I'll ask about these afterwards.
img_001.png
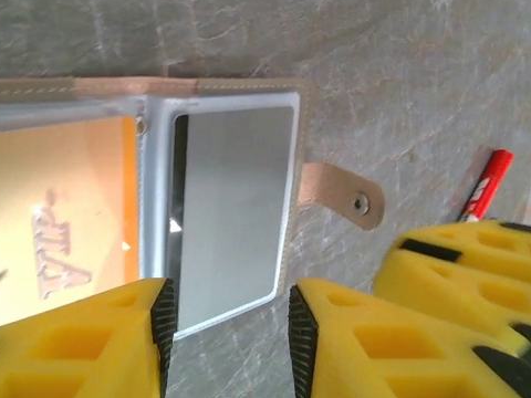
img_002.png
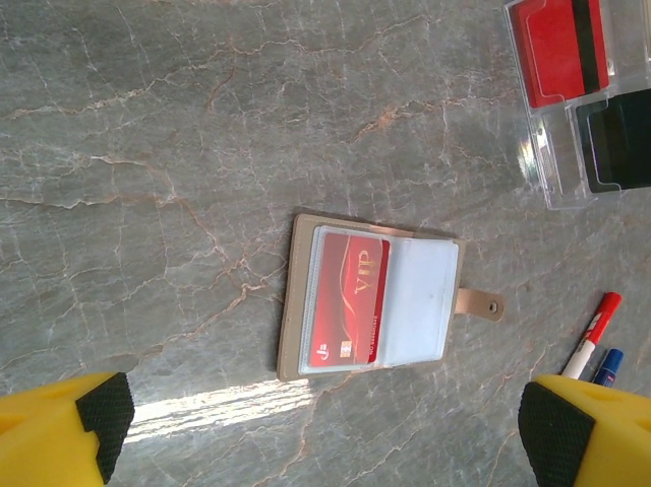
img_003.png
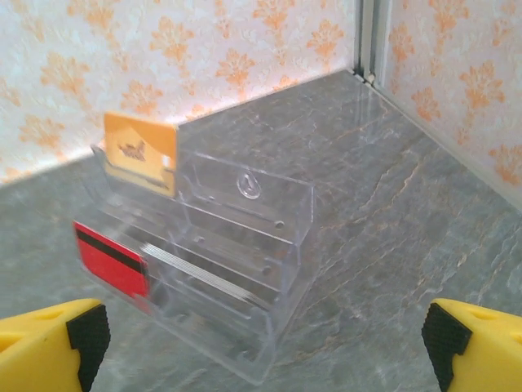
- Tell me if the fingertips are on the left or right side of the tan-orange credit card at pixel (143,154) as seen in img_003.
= right
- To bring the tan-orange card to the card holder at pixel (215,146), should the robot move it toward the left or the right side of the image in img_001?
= right
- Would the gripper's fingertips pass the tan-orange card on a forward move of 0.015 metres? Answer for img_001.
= nope
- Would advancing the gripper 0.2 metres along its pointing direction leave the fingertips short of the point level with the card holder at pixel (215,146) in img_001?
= nope
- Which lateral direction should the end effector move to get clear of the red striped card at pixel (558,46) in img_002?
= left
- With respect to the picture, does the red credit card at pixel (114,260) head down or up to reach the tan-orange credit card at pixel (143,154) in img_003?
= up
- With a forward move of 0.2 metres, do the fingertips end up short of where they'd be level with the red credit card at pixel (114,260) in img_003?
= nope
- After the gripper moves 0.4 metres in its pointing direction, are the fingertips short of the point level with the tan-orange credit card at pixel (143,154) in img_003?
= nope
